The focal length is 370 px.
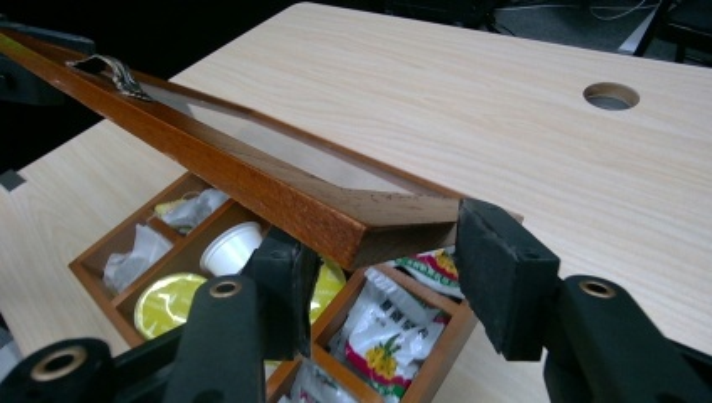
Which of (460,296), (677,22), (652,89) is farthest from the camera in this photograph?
(677,22)

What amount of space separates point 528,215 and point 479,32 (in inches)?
12.48

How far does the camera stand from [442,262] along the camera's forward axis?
22.6 cm

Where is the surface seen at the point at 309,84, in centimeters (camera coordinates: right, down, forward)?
(-6.0, -15.3, 48.0)

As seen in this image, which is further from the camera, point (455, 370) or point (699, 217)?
point (699, 217)

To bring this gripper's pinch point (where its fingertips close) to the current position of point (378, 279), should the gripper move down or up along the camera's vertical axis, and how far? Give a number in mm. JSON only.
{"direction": "down", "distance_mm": 40}

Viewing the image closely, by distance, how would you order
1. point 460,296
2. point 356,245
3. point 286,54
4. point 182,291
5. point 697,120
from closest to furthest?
point 356,245 → point 460,296 → point 182,291 → point 697,120 → point 286,54

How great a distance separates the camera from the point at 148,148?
44.7 centimetres

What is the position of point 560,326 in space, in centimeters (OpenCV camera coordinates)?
(3.7, 2.3, 6.6)

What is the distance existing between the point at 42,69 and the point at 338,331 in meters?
0.197

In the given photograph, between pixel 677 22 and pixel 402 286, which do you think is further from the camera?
pixel 677 22

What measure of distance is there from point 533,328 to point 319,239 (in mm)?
45

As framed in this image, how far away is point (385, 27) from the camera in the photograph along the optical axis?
55.2 cm

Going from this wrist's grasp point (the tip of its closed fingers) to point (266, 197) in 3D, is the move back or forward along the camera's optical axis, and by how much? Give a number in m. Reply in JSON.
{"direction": "back", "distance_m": 0.037}

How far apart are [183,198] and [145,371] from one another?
11.19 inches

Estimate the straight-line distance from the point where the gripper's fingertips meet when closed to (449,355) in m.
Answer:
0.121

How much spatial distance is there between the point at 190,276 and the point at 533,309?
0.828 feet

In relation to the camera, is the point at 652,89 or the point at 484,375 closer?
the point at 484,375

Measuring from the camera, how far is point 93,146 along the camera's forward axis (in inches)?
18.54

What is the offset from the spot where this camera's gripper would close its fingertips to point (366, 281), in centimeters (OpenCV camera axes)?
(-0.2, 4.2, 10.9)

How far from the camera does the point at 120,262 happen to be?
0.951 ft

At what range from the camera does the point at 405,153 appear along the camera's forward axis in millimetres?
365

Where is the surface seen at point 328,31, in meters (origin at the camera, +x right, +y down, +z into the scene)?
(-0.043, -0.269, 0.576)

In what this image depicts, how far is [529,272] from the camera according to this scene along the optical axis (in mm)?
67

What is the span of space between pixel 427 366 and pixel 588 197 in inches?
8.36

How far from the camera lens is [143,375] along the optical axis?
6.1cm

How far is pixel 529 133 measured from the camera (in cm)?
35.5
